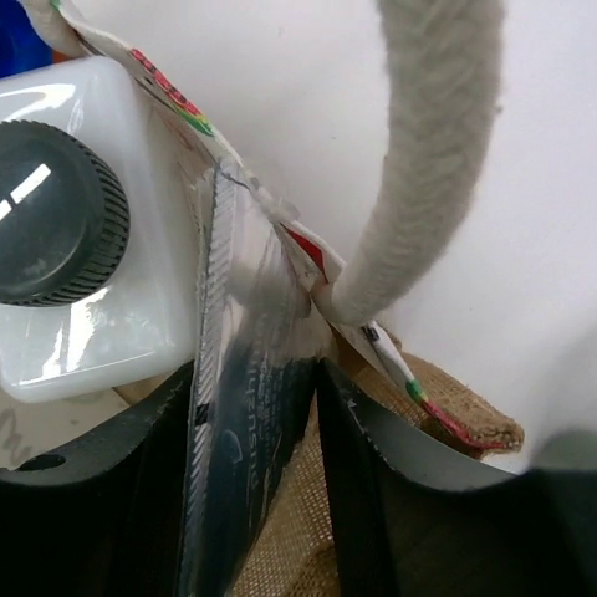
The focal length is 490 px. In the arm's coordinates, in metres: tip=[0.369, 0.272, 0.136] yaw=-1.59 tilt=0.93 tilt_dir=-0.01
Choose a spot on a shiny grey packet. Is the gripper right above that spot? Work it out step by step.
Shiny grey packet: at (265, 336)
Going straight down, the gripper lands at: (257, 368)
Error right in the image ~ 0.003 m
Error up in the image ~ 0.010 m
Image right, in the arm's axes = (cos(yaw), sin(yaw)) = (cos(-1.59), sin(-1.59)) = (-0.019, -1.000)
Image up, in the arm's axes = (-sin(yaw), cos(yaw)) = (1.000, -0.019)
Move = error right * image right + error up * image up = 0.003 * (-0.019, -1.000) + 0.010 * (1.000, -0.019) = (0.010, -0.003) m
Target = tip + move = (0.369, 0.272) + (0.010, -0.003) = (0.379, 0.269) m
Length of the move = sqrt(0.010**2 + (-0.003)**2) = 0.010 m
Lined up (within 0.02 m)? 0.010 < 0.02, so yes
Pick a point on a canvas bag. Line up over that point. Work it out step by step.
Canvas bag: at (481, 432)
Going straight down, the gripper lands at: (257, 368)
Error right in the image ~ 0.052 m
Error up in the image ~ -0.011 m
Image right, in the arm's axes = (cos(yaw), sin(yaw)) = (cos(-1.59), sin(-1.59)) = (-0.019, -1.000)
Image up, in the arm's axes = (-sin(yaw), cos(yaw)) = (1.000, -0.019)
Move = error right * image right + error up * image up = 0.052 * (-0.019, -1.000) + (-0.011) * (1.000, -0.019) = (-0.012, -0.052) m
Target = tip + move = (0.369, 0.272) + (-0.012, -0.052) = (0.357, 0.220) m
Length of the move = sqrt((-0.012)**2 + (-0.052)**2) = 0.053 m
Lined up before the move (within 0.02 m)? 0.053 >= 0.02, so no
